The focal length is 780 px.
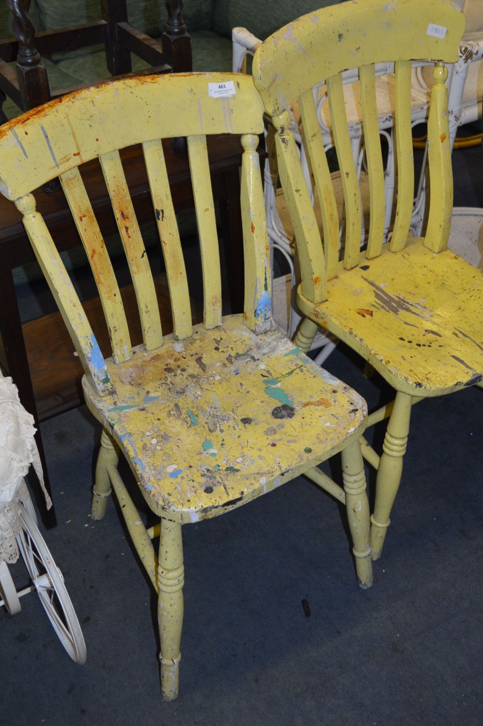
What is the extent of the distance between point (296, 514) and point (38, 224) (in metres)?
0.91

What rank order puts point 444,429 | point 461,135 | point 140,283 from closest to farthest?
point 140,283
point 444,429
point 461,135

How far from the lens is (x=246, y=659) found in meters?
1.49

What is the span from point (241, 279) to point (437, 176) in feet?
1.58

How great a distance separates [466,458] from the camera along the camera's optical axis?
1864mm

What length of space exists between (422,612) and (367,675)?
18 cm

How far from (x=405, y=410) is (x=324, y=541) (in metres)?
0.41

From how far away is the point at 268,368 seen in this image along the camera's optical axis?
1401 millimetres

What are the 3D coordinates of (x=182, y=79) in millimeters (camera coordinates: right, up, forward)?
(-92, 444, 1218)

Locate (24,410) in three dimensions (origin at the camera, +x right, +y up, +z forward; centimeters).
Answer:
(-27, -6, 98)

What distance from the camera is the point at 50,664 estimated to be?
1.49 meters

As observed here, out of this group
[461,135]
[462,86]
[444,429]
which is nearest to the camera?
[462,86]

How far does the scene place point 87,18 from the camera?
2518 millimetres

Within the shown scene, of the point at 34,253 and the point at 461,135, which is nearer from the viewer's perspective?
the point at 34,253

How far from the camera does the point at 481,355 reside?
140 cm

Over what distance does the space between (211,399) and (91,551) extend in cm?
55

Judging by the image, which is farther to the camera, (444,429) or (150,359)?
(444,429)

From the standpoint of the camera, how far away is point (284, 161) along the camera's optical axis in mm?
1335

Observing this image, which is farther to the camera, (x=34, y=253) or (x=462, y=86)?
(x=462, y=86)

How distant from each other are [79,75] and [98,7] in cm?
24

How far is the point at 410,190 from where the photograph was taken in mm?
1543

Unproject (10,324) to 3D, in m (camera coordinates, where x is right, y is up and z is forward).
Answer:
(-0.41, 0.07, 1.40)

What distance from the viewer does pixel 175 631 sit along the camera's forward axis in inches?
52.4
